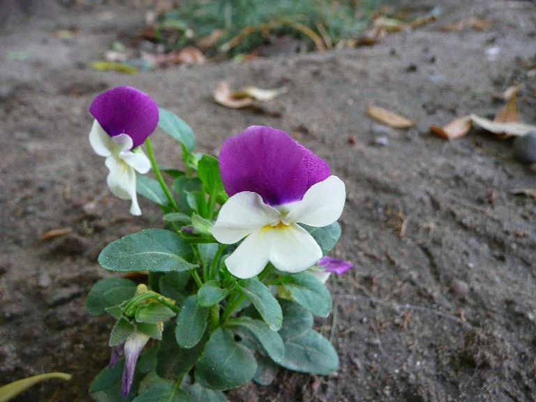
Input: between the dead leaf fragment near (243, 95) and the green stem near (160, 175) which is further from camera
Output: dead leaf fragment
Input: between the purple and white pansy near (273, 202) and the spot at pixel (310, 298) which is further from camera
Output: spot at pixel (310, 298)
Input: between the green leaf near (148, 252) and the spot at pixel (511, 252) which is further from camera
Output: spot at pixel (511, 252)
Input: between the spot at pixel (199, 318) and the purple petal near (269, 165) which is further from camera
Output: spot at pixel (199, 318)
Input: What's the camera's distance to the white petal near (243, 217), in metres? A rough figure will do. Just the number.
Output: 0.18
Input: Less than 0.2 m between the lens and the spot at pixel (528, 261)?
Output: No
